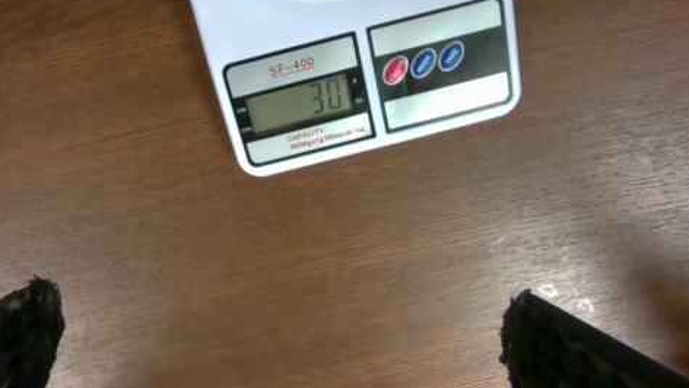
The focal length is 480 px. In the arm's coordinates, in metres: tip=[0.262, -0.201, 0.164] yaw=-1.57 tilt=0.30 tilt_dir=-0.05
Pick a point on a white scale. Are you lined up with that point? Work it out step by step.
White scale: pixel (333, 16)
Where the gripper would land: (284, 166)
Error right in the image ≈ 0.023 m
Error up in the image ≈ 0.076 m
Image right, in the arm's axes = (cos(yaw), sin(yaw)) = (cos(-1.57), sin(-1.57)) = (0.001, -1.000)
Image up, in the arm's axes = (-sin(yaw), cos(yaw)) = (1.000, 0.001)
Move = error right × image right + error up × image up = 0.023 × (0.001, -1.000) + 0.076 × (1.000, 0.001) = (0.076, -0.023) m
Target = tip + move = (0.262, -0.201) + (0.076, -0.023) = (0.338, -0.224) m
Distance to move = √(0.076² + (-0.023)²) = 0.079 m
Lined up (within 0.02 m)? 0.079 ≥ 0.02, so no
